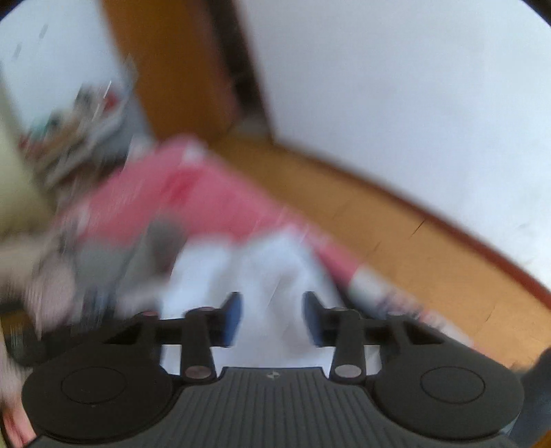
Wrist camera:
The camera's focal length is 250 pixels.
Roughly how far is the spot at pixel (167, 84) from the spot at pixel (165, 42) in the actual scene? I need it in metres.
Answer: 0.34 m
What's the distance to the spot at pixel (382, 230) from the camera position? I need it in metres.
Answer: 1.07 m
For my depth test, please say which of the spot at pixel (167, 84) and the spot at pixel (93, 148) is the farther object.
Answer: the spot at pixel (167, 84)
What's the distance to the spot at pixel (165, 42) from the camera position? I need it in metres.
Answer: 1.31 m
what's the real distance the spot at pixel (150, 90) to the spot at pixel (397, 131)
I need it in metres.
Answer: 1.63 m
